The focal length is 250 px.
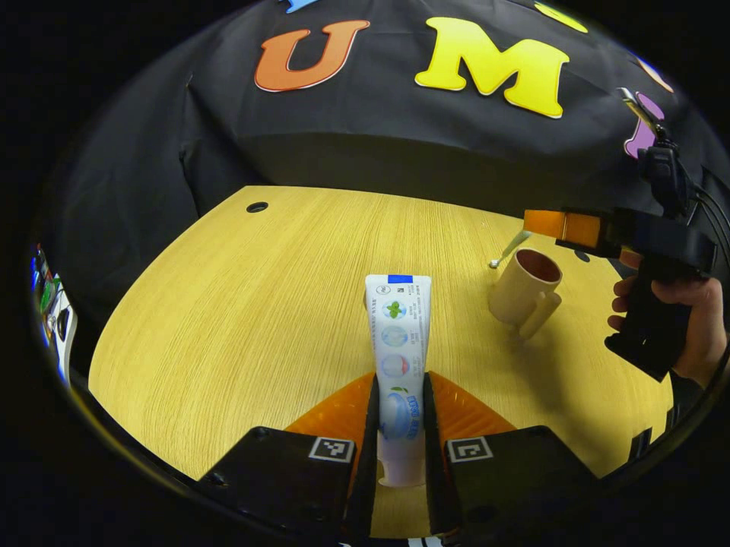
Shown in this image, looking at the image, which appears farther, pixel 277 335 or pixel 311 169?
pixel 311 169

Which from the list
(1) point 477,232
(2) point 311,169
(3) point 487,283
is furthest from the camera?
(2) point 311,169

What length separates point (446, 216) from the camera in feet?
1.680

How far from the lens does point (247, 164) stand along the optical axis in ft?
1.839

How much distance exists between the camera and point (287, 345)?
25.8 centimetres

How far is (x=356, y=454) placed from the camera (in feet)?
0.206

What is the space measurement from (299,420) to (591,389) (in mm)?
351

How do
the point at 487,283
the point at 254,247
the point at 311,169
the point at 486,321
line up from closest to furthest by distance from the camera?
1. the point at 486,321
2. the point at 487,283
3. the point at 254,247
4. the point at 311,169

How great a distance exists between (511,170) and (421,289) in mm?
539

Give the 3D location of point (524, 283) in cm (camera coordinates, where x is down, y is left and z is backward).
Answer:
(1.3, -18.3, -23.8)

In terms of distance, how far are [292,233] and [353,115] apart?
33.3 cm

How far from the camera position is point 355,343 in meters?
0.264

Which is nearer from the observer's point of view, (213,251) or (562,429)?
(562,429)

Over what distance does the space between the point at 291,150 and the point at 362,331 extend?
52.4 centimetres

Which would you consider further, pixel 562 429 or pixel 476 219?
pixel 476 219

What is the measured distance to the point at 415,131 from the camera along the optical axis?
1.468ft

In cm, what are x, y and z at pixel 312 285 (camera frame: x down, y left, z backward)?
(1.8, 7.3, -33.3)

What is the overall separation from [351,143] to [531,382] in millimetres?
610

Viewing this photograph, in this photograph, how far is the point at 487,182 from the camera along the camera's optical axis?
19.66 inches

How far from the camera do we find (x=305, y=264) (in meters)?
0.366

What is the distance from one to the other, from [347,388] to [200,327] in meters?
0.253

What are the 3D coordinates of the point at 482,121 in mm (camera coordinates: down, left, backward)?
(-388, -238, -392)

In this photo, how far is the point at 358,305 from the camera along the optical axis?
0.308 meters
